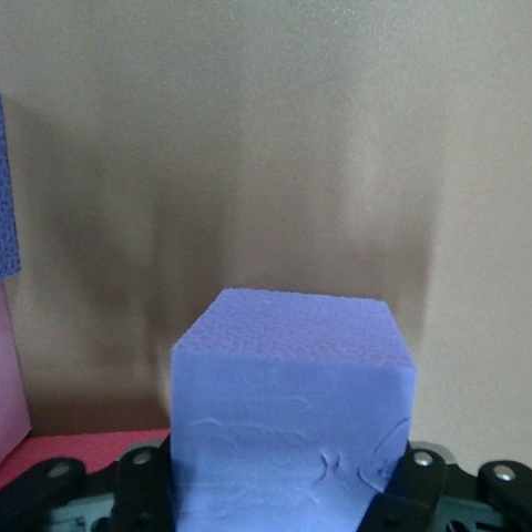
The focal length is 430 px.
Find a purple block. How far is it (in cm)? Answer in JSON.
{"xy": [293, 385], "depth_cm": 10.4}
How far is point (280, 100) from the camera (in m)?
0.14
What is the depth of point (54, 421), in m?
0.17
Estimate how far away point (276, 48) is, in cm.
13.9
